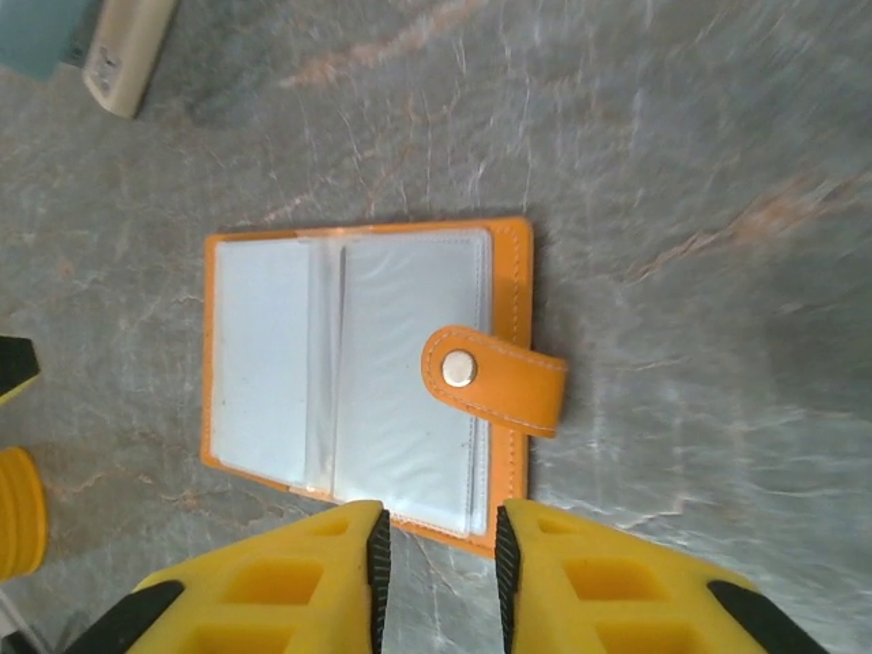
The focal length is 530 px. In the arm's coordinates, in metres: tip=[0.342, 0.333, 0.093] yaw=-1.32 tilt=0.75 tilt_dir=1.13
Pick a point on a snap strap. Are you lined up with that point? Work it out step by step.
Snap strap: at (493, 378)
Going straight down, the gripper lands at: (587, 446)
Gap right in the picture ≈ -0.016 m
Gap up in the picture ≈ 0.021 m
Picture right, in the arm's axes = (cos(yaw), sin(yaw)) = (cos(-1.32), sin(-1.32)) = (0.248, -0.969)
Picture up, in the arm's axes = (-sin(yaw), cos(yaw)) = (0.969, 0.248)
Move = gap right * picture right + gap up * picture up = -0.016 * (0.248, -0.969) + 0.021 * (0.969, 0.248) = (0.016, 0.021) m
New position = tip + move = (0.342, 0.333) + (0.016, 0.021) = (0.358, 0.354) m
Length of the move = sqrt(0.016^2 + 0.021^2) = 0.026 m
Lined up (within 0.02 m)? 0.026 >= 0.02, so no
